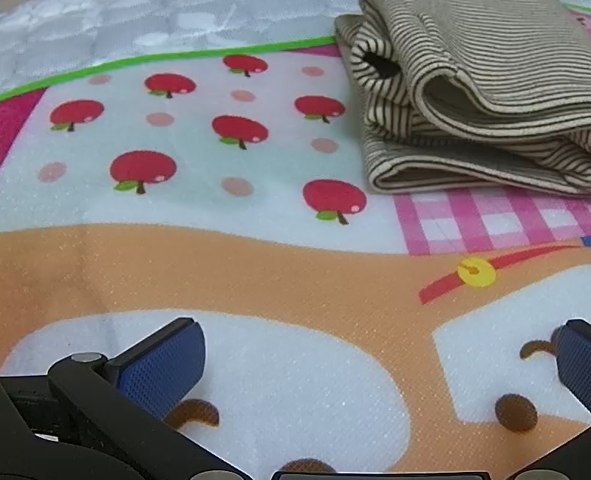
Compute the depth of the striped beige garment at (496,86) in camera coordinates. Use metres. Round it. 0.24 m
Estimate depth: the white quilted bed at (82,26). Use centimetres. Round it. 46 cm
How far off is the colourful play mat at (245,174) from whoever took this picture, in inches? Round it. 10 in
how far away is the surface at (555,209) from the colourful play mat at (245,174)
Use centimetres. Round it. 15 cm
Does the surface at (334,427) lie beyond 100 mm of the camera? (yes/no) Yes
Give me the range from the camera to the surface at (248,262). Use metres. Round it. 0.21 m
